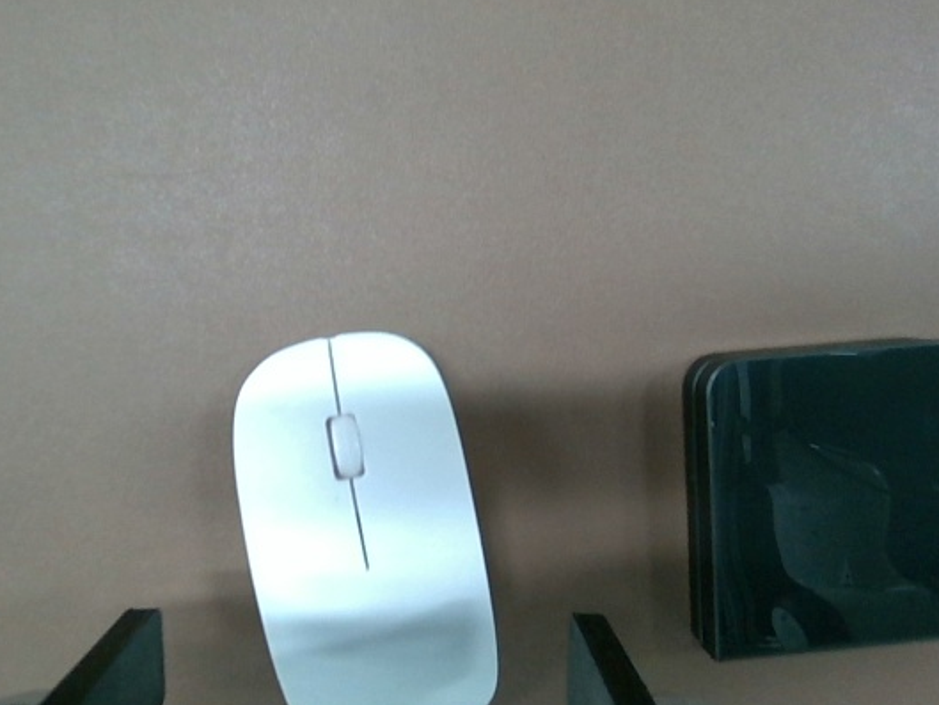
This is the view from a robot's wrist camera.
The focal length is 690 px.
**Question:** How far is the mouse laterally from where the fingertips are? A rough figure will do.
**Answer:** 2 mm to the left

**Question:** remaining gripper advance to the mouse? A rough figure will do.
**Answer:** 14 mm

